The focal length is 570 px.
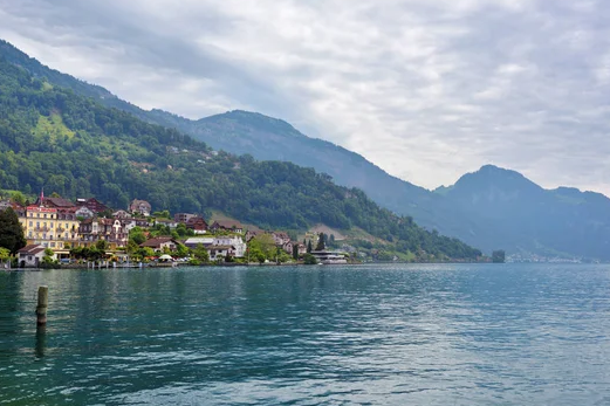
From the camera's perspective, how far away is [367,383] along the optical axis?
30.8 m

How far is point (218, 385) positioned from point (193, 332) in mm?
17819

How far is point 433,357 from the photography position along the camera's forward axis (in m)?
38.3

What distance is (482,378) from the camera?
106 ft

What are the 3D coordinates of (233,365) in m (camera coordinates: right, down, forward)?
(-4.35, 9.93, 34.69)

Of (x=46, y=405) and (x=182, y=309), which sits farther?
(x=182, y=309)

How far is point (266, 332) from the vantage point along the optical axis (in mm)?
47974

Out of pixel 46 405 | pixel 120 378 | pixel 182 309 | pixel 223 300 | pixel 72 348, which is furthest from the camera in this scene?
pixel 223 300

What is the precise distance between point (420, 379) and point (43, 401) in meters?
19.3

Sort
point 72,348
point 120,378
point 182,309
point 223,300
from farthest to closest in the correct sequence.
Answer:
1. point 223,300
2. point 182,309
3. point 72,348
4. point 120,378

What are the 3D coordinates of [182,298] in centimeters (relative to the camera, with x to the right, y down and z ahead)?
(-1655, 1298, 7671)

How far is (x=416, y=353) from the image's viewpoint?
3958 cm

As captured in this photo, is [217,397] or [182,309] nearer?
[217,397]

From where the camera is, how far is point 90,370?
3251cm

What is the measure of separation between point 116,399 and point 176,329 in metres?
21.9

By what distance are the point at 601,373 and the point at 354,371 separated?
1492cm

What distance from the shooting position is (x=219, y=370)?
33.3m

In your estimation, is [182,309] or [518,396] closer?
[518,396]

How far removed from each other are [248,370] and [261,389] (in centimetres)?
427

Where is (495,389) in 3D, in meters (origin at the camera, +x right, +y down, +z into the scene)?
(10.07, 9.84, 29.92)

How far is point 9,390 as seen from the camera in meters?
27.9

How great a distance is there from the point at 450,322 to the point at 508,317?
9.47 meters

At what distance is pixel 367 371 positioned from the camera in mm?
33649
